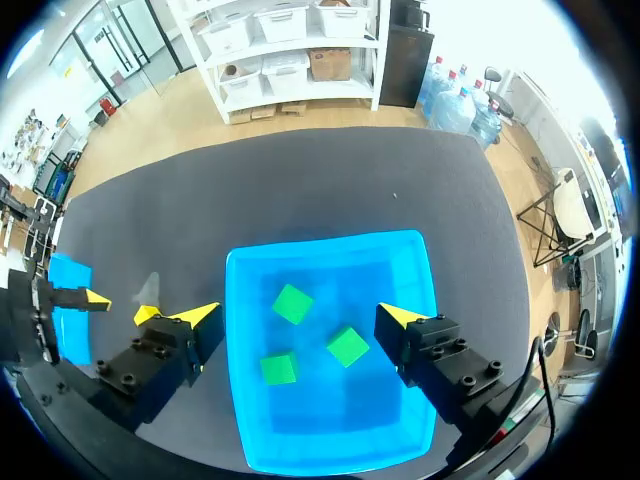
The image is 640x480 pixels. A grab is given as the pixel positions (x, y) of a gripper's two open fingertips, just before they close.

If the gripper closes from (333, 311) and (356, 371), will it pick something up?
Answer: Yes

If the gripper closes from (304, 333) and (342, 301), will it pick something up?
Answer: No

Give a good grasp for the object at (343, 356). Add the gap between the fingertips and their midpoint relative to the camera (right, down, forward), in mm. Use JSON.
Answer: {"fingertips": [[326, 357], [364, 325]], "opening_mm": 51, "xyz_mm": [39, 111, 193]}

